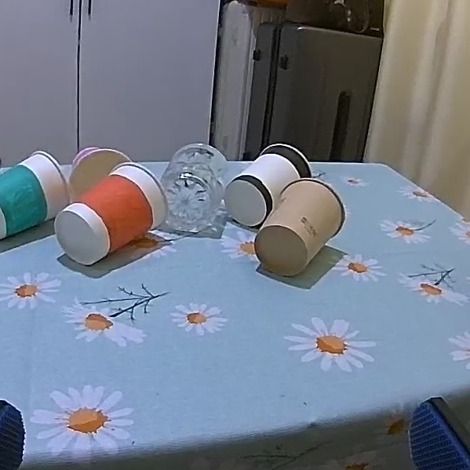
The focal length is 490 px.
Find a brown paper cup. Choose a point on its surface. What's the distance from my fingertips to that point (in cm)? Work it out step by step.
Where the fingertips would meet: at (218, 397), depth: about 13.1 cm
Brown paper cup: at (306, 218), depth: about 42.4 cm
Forward = object depth - fingertip depth = 42.4 - 13.1 = 29.3 cm
Right of the fingertips: about 7.7 cm
Down from the fingertips: about -8.1 cm
Total distance = sqrt(forward^2 + right^2 + down^2) = sqrt(29.3^2 + 7.7^2 + (-8.1)^2) = 31.4 cm
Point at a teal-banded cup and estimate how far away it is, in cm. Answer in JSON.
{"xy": [27, 194], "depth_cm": 43.9}
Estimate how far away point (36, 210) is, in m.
0.450
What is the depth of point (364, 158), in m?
1.445
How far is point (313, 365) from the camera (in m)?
0.332
